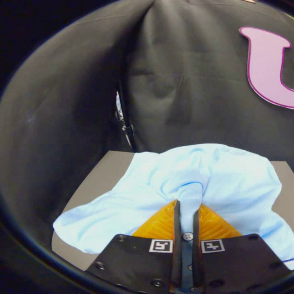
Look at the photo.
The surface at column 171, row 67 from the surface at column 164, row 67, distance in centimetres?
2.3 cm
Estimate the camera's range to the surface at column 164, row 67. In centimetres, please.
33.8 cm
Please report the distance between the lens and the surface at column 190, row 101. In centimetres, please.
37.7 cm
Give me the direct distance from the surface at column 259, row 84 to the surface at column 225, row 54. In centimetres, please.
14.1 cm
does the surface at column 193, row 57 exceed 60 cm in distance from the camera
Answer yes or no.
No
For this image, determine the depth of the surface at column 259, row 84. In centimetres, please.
23.7 cm
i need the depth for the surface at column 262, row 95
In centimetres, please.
25.3 cm
